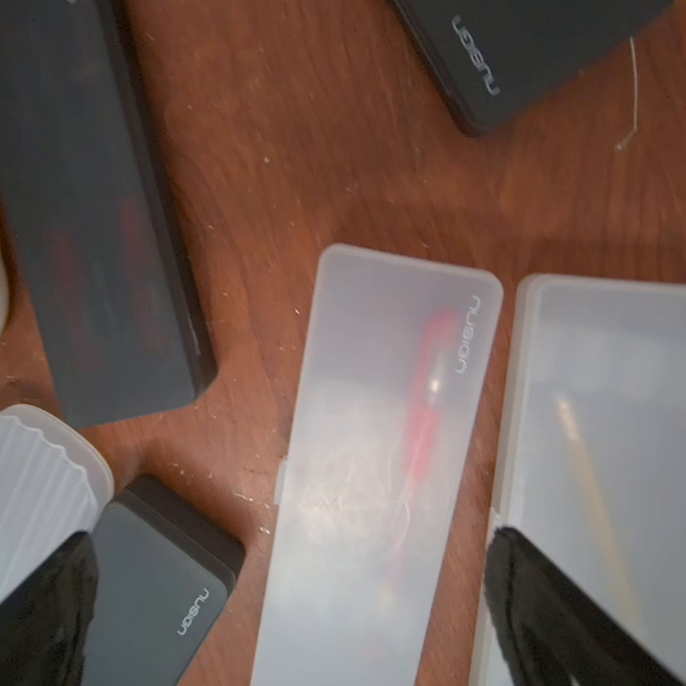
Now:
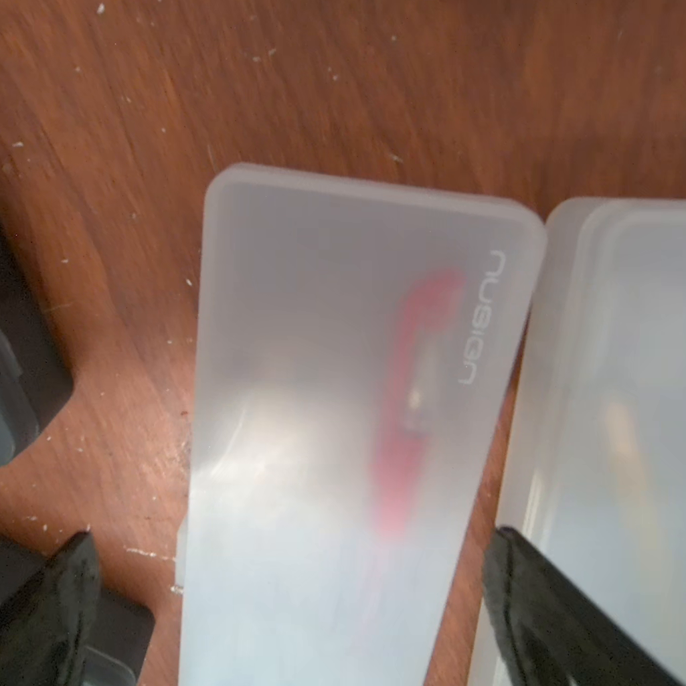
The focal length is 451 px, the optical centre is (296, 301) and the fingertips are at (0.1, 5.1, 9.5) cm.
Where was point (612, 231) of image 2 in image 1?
[540, 290]
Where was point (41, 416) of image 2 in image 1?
[203, 385]
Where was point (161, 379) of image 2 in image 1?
[272, 372]
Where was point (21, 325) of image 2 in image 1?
[200, 328]
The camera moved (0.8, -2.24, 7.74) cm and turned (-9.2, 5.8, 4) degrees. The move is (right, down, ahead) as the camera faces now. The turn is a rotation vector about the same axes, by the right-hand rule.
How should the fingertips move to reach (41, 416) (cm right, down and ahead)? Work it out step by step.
In image 1: (203, 385)
Lens distortion: small
With the camera's turn undone = (203, 385) rotated by (9.2, -5.8, -4) degrees = (160, 321)
Parallax in x = 160 - 41 = 119 px
Pixels from centre = 160 - 296 = -136 px
Depth = (focal length · move right - pixels from centre · move ahead) / parallax = (451 · 0.8 - (-136) · 7.74) / 119 = (360.8 - (-1052.64)) / 119 = 1413.44 / 119 = 11.9 cm
Right of the camera ≈ -6.8 cm
Down from the camera ≈ 2.8 cm
From the fingertips = (right, down, depth) - fingertips = (-6.8, 2.8, 11.9) - (0.1, 5.1, 9.5) = (-6.9, -2.3, 2.4) cm
Between the fingers? no
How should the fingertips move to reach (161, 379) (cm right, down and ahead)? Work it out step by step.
In image 1: (272, 372)
Lens distortion: small
With the camera's turn undone = (272, 372) rotated by (9.2, -5.8, -4) degrees = (229, 302)
Parallax in y = 302 - 379 = -77 px
Pixels from centre = 302 - 301 = 1 px
Depth = (focal length · move down - pixels from centre · move ahead) / parallax = (451 · (-2.24) - 1 · 7.74) / (-77) = (-1010.24 - 7.74) / (-77) = -1017.98 / (-77) = 13.2 cm
Right of the camera ≈ -3.9 cm
Down from the camera ≈ 2.1 cm
From the fingertips = (right, down, depth) - fingertips = (-3.9, 2.1, 13.2) - (0.1, 5.1, 9.5) = (-4.0, -3.0, 3.7) cm
Between the fingers? no
